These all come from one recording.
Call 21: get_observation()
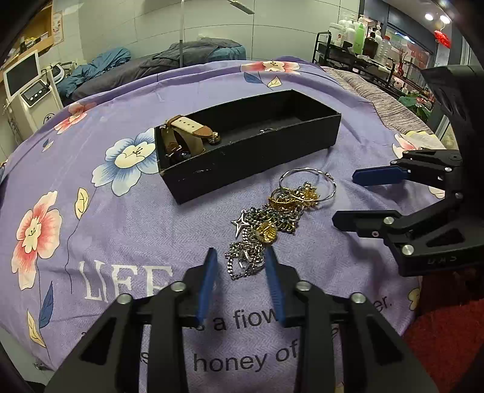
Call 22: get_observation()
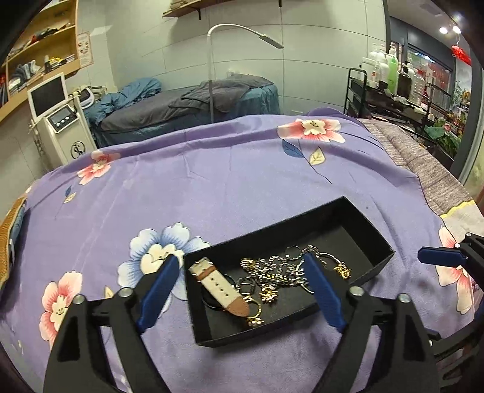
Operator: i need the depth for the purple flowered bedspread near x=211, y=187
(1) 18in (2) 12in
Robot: 2
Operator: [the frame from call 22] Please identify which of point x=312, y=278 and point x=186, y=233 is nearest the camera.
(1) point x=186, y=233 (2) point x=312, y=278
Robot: 2
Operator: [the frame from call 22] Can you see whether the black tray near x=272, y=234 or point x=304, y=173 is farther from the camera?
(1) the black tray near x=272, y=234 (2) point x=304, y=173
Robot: 2
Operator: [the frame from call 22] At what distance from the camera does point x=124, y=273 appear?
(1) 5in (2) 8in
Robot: 2
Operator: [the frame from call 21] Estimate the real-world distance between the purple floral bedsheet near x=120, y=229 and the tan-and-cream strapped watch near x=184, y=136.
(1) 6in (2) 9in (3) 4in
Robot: 3
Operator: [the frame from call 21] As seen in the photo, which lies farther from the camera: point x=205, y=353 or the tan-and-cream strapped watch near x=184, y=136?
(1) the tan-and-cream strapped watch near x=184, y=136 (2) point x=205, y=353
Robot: 1
